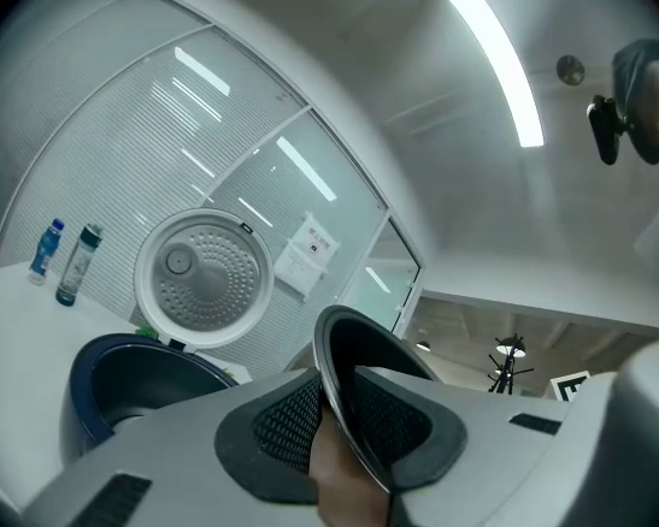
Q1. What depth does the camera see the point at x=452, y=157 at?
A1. 1.72 m

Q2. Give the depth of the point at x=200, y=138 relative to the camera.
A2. 0.81 m

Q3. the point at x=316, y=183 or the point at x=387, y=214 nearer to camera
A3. The point at x=316, y=183

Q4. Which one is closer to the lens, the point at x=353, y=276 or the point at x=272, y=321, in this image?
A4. The point at x=272, y=321

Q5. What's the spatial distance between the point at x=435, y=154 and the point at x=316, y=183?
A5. 1.61 m

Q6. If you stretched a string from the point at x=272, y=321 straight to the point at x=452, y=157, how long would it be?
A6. 2.48 m

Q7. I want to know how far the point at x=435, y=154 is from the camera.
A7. 1.81 m

